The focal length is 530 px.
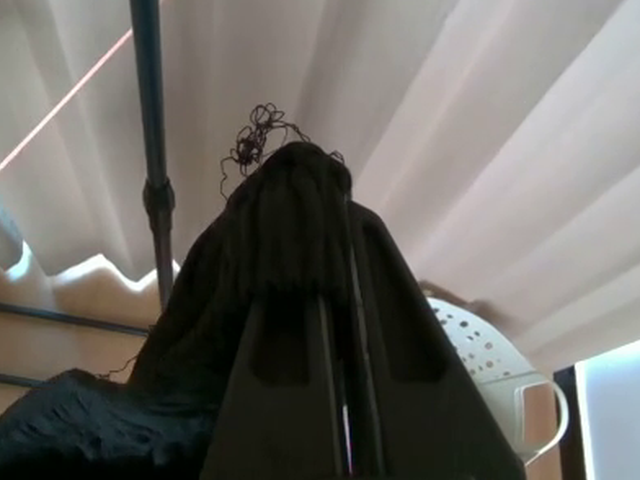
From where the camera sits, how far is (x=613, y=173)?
0.761m

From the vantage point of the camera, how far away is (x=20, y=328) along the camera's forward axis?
3.990ft

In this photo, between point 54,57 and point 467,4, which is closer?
point 467,4

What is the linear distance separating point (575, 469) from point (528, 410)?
0.360 metres

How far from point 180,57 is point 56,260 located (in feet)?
2.487

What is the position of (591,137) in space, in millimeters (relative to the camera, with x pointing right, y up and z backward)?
(349, 132, -702)

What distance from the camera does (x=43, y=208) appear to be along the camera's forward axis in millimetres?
1017

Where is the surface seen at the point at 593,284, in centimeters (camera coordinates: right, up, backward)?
(52.9, -8.7, -105.6)

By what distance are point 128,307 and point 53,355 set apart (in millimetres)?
203

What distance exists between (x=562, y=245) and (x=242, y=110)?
1.961 feet

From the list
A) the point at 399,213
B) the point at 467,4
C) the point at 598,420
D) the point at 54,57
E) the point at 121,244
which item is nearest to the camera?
the point at 467,4

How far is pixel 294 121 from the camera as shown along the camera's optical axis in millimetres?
818

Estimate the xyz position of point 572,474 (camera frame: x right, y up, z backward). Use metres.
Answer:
(0.623, -0.582, -1.341)

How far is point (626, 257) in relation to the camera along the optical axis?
37.50 inches

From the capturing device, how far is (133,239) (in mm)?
1103

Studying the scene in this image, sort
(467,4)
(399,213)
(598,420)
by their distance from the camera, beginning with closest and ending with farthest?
(467,4), (399,213), (598,420)

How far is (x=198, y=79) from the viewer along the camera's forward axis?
695 millimetres

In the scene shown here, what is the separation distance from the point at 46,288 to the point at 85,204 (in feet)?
1.115

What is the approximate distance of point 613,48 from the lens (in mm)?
575

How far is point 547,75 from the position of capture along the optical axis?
613mm

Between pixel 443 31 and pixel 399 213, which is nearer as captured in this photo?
pixel 443 31

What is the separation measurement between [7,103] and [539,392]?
1158mm
